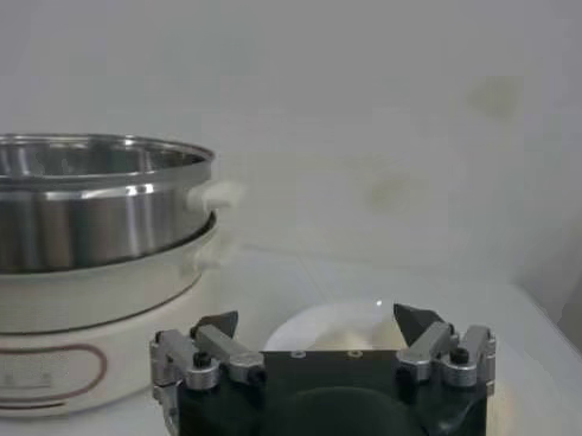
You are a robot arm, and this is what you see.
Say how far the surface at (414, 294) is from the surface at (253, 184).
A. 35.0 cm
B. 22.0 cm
A
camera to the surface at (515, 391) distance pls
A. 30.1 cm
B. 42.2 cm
B
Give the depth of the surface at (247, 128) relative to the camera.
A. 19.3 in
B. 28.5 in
B
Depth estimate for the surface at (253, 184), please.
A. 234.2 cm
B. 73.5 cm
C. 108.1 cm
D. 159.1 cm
B
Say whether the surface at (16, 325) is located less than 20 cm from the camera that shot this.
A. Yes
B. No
B
